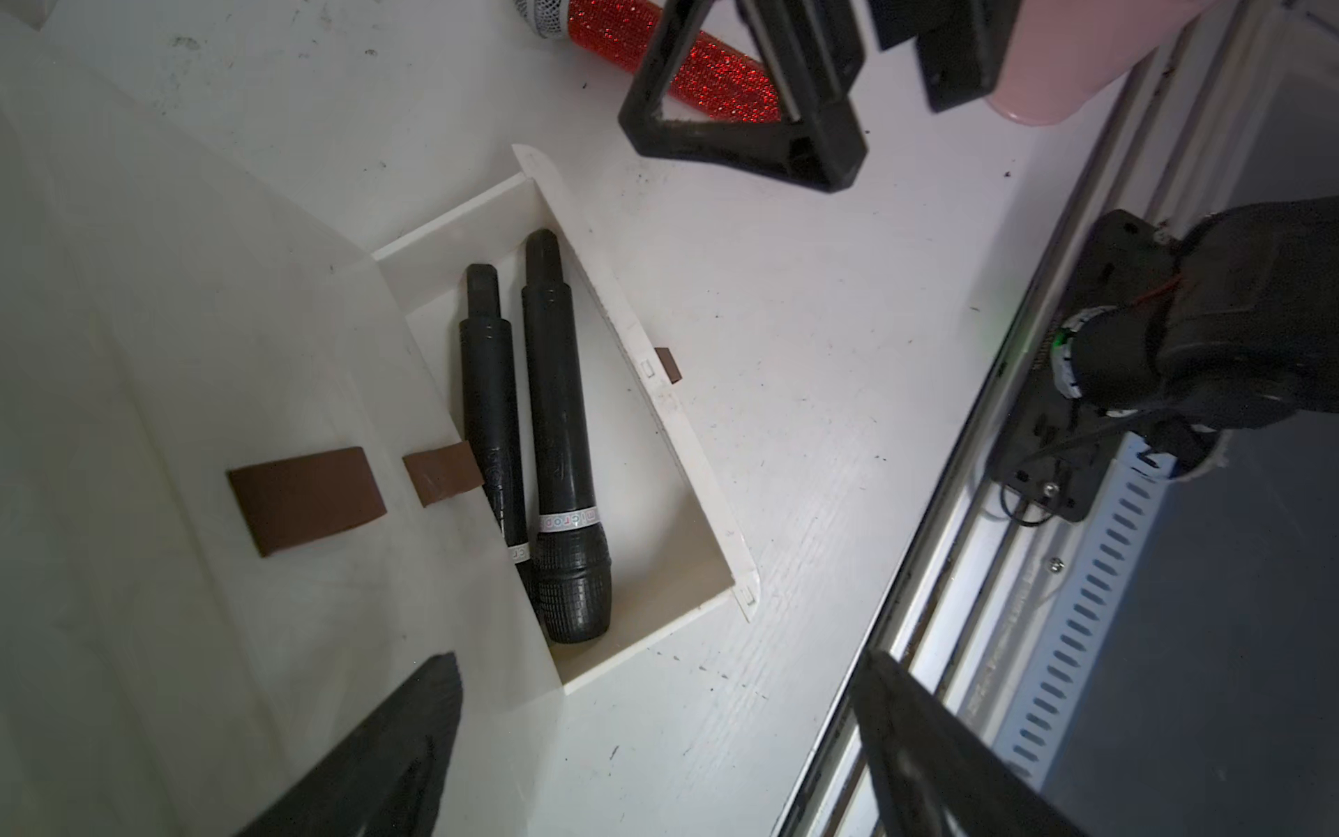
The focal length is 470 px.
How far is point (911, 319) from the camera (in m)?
0.34
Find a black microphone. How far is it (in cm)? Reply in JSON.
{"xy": [574, 585], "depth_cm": 26.7}
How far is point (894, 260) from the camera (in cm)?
33.7
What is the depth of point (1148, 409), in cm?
28.1
